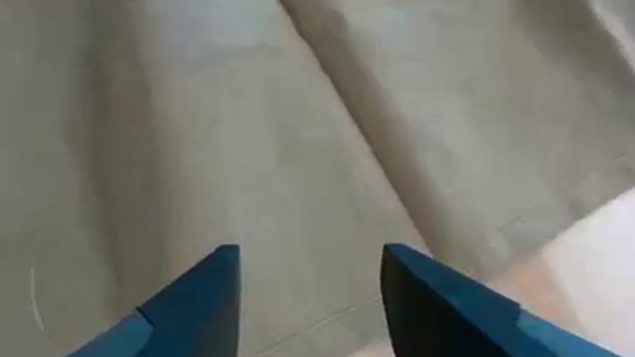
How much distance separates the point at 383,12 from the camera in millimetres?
231

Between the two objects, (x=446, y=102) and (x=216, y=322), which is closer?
(x=216, y=322)

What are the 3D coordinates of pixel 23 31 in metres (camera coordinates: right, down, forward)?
(-0.118, -0.059, 0.201)

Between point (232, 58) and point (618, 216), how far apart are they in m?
0.167

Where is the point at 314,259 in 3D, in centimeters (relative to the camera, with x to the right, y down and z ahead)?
(-0.2, 2.9, 19.0)

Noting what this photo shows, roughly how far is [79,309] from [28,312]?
0.017 meters

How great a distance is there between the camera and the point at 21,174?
18.2 centimetres

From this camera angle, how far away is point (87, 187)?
0.185 m

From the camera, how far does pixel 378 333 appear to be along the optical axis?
0.185m

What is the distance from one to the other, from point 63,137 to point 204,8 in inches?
3.10

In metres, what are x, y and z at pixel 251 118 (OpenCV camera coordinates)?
(-0.026, -0.024, 0.204)

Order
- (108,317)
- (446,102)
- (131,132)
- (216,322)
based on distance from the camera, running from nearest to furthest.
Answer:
(216,322), (108,317), (131,132), (446,102)

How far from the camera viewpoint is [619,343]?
0.654 ft

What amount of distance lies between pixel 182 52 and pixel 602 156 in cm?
17.8

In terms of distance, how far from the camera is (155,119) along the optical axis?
0.197m

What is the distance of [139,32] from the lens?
208 mm

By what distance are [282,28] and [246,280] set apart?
10.6 centimetres

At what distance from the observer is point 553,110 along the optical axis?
0.749 feet

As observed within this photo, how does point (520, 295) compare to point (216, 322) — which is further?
point (520, 295)

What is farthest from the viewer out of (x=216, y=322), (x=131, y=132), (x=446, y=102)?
(x=446, y=102)

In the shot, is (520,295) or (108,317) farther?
(520,295)

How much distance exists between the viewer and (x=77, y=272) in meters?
0.175

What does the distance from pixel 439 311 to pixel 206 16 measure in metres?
0.175
